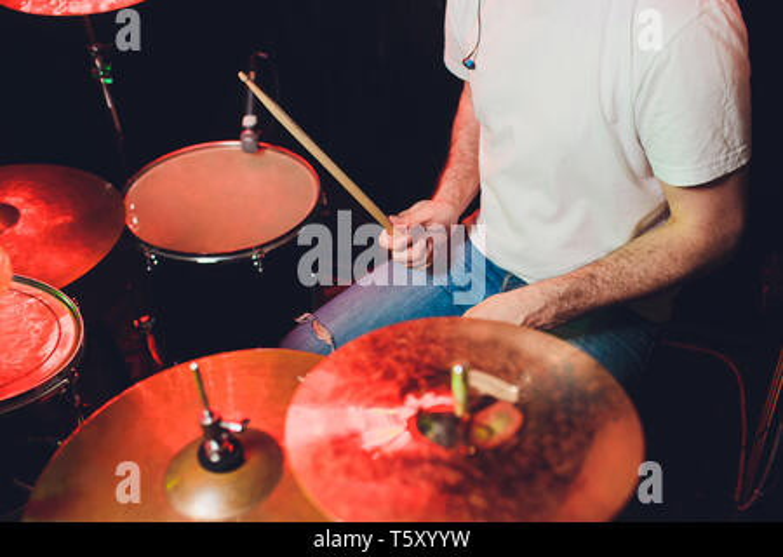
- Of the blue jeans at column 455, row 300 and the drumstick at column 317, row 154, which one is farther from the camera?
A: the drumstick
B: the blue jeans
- B
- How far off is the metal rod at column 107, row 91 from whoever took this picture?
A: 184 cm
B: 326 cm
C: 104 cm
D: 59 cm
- A
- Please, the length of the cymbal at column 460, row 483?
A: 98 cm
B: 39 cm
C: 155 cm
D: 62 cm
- B
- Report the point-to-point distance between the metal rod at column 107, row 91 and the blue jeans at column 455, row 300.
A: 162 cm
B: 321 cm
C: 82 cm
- C
